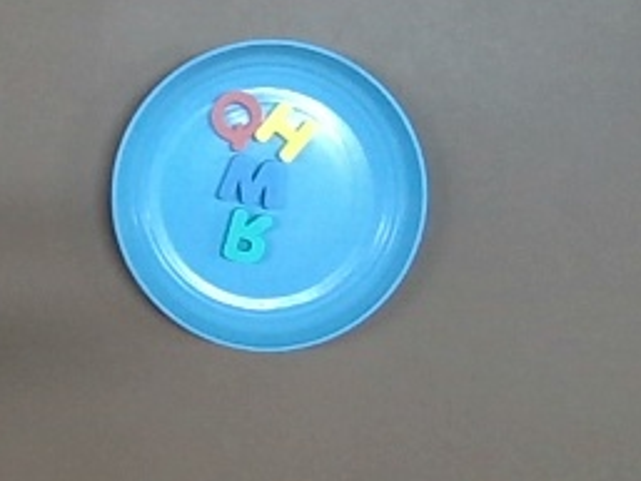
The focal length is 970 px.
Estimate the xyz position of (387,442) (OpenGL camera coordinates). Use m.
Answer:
(0.042, -0.133, -0.667)

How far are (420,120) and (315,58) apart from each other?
0.082 metres

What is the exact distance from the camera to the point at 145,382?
63.9 cm

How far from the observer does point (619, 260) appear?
2.194 feet

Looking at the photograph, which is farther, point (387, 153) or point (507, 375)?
point (507, 375)

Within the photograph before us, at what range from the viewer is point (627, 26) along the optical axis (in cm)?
64.6

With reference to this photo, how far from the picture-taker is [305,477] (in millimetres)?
663

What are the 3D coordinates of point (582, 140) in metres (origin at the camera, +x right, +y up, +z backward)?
(0.166, 0.066, -0.653)

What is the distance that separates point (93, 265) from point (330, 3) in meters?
0.229

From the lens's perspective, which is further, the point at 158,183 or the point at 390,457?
the point at 390,457

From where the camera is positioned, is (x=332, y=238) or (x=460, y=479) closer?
(x=332, y=238)

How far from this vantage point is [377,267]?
24.94 inches

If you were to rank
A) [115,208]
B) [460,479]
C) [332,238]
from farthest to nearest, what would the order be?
[460,479]
[332,238]
[115,208]

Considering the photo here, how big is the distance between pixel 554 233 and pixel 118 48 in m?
0.307

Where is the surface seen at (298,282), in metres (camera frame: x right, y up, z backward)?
(-0.016, -0.027, -0.637)

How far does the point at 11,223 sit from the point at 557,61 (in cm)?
36.8

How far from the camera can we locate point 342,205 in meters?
0.634

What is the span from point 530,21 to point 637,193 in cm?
13.2

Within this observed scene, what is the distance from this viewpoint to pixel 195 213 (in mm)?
622

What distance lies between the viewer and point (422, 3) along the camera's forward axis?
2.053 ft

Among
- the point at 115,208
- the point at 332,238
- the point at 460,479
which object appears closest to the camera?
the point at 115,208

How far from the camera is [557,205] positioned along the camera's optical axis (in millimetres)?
658

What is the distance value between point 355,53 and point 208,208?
13.7 cm
